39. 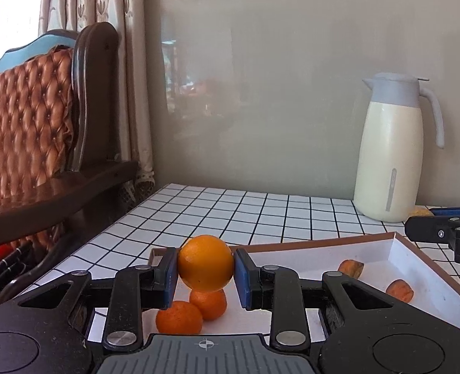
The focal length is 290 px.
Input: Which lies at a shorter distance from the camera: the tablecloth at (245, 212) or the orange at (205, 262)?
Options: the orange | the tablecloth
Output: the orange
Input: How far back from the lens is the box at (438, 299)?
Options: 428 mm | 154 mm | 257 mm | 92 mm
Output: 257 mm
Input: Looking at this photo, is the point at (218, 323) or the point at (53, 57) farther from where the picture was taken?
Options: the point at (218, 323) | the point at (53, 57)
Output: the point at (53, 57)
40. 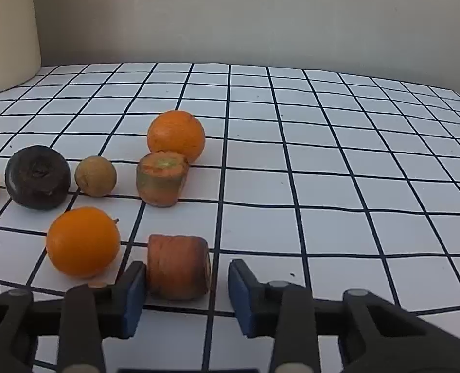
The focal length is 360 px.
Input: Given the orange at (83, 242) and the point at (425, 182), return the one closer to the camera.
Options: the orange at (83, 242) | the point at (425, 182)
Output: the orange at (83, 242)
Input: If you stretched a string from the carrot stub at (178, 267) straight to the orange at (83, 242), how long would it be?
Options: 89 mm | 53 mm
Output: 53 mm
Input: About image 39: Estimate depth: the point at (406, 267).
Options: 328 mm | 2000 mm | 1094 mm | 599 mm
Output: 328 mm
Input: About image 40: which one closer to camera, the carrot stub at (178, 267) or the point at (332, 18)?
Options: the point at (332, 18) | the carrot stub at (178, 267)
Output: the carrot stub at (178, 267)
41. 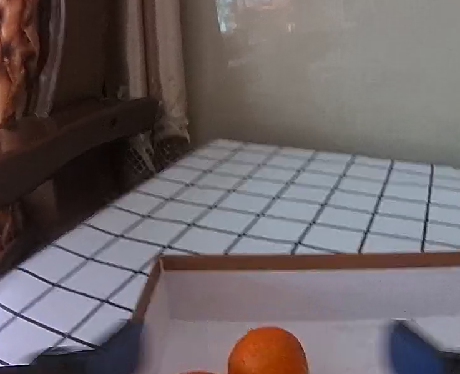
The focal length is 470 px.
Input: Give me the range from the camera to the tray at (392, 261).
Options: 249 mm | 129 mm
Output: 249 mm
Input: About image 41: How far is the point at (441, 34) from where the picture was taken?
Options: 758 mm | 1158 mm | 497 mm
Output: 497 mm
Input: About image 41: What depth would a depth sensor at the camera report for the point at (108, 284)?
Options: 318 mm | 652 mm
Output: 318 mm
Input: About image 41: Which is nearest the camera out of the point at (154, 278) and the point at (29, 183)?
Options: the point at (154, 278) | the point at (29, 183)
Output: the point at (154, 278)
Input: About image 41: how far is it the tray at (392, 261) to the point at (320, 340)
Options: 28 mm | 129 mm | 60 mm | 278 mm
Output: 60 mm
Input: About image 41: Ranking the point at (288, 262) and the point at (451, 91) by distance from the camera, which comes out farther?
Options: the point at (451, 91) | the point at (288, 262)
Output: the point at (451, 91)
